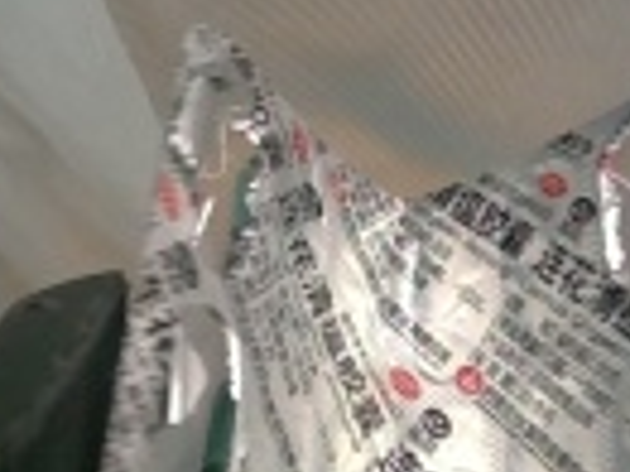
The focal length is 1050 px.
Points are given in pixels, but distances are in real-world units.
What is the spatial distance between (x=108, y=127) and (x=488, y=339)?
12.4 centimetres

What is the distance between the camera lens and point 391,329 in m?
0.093

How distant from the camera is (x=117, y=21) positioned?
204 mm

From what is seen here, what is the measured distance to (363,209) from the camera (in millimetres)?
102

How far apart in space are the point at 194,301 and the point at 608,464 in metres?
0.037

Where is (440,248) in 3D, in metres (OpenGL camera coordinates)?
(0.012, -0.001, -0.096)

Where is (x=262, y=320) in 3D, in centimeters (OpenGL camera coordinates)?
(-0.5, -0.8, -9.2)

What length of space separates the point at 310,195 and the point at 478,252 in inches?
0.66

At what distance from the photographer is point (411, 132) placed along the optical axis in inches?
10.21

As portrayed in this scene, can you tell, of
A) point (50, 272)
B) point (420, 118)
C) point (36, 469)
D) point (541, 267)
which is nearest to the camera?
point (36, 469)

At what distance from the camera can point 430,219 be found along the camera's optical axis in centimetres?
9.9

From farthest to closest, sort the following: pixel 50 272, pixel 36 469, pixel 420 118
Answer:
pixel 420 118
pixel 50 272
pixel 36 469

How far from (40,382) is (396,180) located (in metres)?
0.204

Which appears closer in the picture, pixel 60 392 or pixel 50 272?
pixel 60 392

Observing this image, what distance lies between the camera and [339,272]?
96 mm

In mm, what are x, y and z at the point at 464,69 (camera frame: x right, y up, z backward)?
(34, 37, -238)

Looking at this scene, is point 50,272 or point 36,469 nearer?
point 36,469

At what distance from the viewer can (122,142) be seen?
0.203 meters

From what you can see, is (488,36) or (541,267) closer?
(541,267)

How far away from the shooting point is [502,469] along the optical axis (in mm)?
85

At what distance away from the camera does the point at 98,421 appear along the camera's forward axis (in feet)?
0.281

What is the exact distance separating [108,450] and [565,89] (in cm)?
16.9
